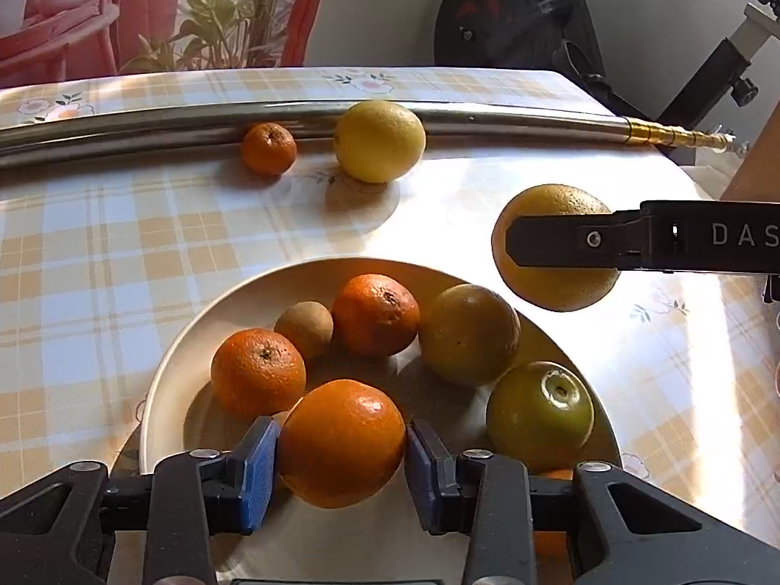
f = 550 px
Operator: To guard the yellow lemon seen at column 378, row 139 against a sideways collision with the small orange seen at column 258, row 369, on which side of the yellow lemon should a bumper go, left or right?
Robot: left
Operator: After turning this image 90 degrees to the left, is the small orange seen at column 258, row 369 in the bottom or top half?
Robot: bottom
